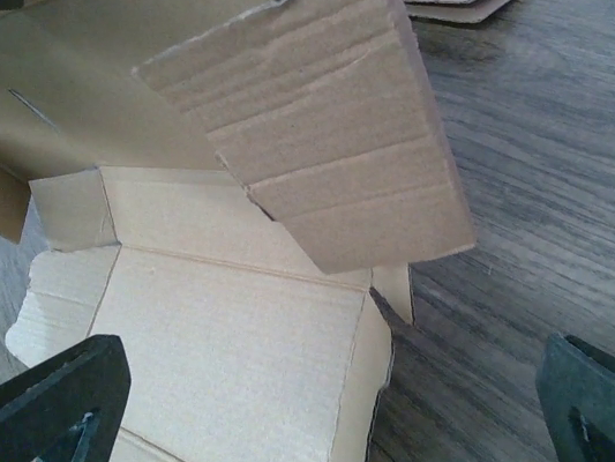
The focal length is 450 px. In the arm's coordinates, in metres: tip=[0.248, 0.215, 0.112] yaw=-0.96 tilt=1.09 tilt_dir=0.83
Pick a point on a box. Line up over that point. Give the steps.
Box: at (151, 77)
Where the gripper would land: (433, 430)
Error right in the image ≈ -0.019 m
Error up in the image ≈ 0.045 m
Image right, in the arm's axes = (cos(yaw), sin(yaw)) = (cos(-0.96), sin(-0.96)) = (0.574, -0.819)
Image up, in the arm's axes = (-sin(yaw), cos(yaw)) = (0.819, 0.574)
Move = error right · image right + error up · image up = -0.019 · (0.574, -0.819) + 0.045 · (0.819, 0.574) = (0.026, 0.041) m
Target = tip + move = (0.248, 0.215) + (0.026, 0.041) = (0.274, 0.256) m
Length of the move = √(0.026² + 0.041²) = 0.049 m
Lined up before moving (within 0.02 m)? 0.049 ≥ 0.02, so no
